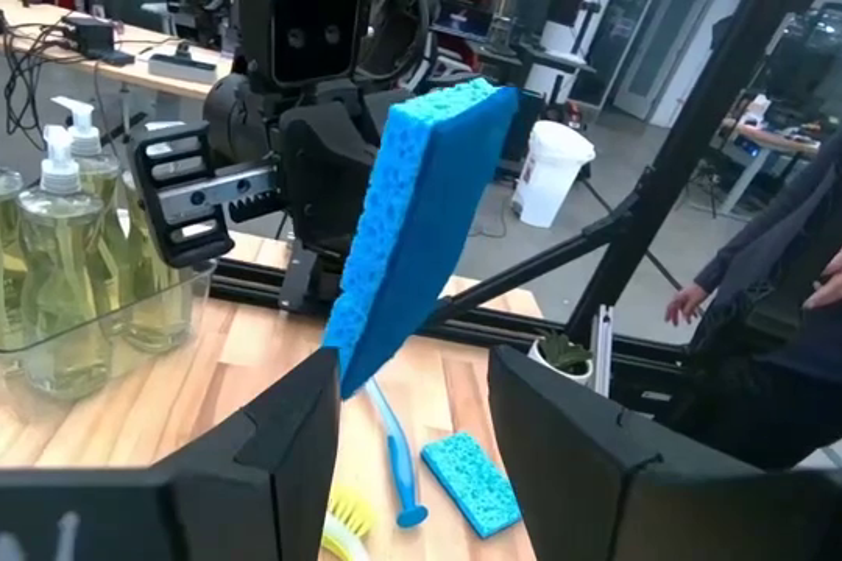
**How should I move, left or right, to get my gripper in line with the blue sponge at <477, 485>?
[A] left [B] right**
B

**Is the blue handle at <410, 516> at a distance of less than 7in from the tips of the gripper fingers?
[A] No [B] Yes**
A

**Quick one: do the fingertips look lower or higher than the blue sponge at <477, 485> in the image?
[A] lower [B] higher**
B

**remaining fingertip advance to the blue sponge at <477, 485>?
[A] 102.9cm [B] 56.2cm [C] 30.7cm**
C

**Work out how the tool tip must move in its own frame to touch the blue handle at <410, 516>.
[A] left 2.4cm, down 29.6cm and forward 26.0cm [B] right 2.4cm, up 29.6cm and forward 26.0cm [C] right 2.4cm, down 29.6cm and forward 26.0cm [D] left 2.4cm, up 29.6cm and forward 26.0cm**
C

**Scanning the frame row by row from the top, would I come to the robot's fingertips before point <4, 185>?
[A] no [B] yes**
A

